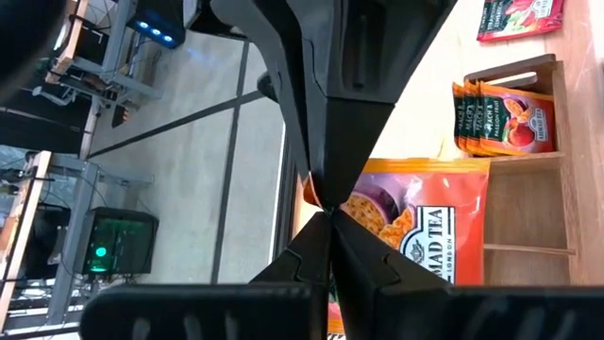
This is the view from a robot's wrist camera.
Quick one: point (544,123) nearer the lens than point (207,156)? (yes/no)
yes

Point (155,99) and point (59,162): which one is nearer to the camera?
point (59,162)

Which is nearer in depth, point (58,305) or point (586,51)?
point (586,51)

I want to know how far point (18,130) is from the camera.
around 10.6 ft

Find the distance between point (155,99) and point (207,156).
around 5.2 ft

